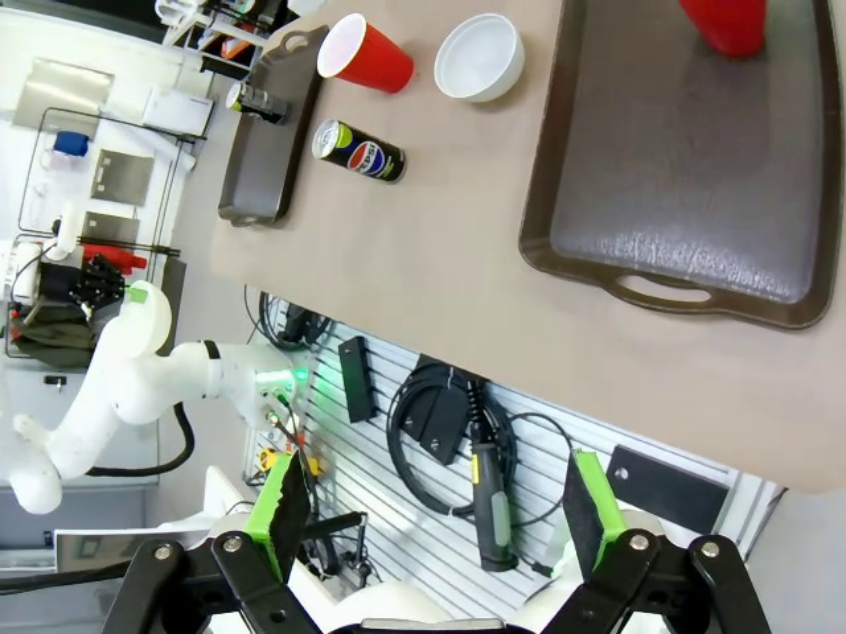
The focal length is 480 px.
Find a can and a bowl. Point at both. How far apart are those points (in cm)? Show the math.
Can: at (339, 144), depth ≈ 51.6 cm
Bowl: at (480, 58), depth ≈ 51.9 cm
Gap in the image plane ≈ 20.3 cm
Depth gap = 51.9 - 51.6 = 0.3 cm
Distance = √(gap in the image plane² + depth gap²) = √(20.3² + 0.3²) = 20.3 cm
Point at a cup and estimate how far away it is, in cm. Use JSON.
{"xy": [357, 53], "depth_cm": 52.1}
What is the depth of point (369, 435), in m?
0.832
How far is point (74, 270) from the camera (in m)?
0.533
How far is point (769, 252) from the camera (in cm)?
31.4
